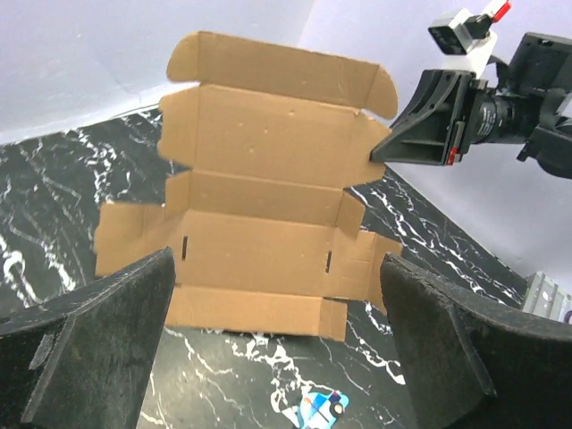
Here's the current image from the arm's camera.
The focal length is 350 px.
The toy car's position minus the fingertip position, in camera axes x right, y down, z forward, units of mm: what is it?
[48, 198, 239]
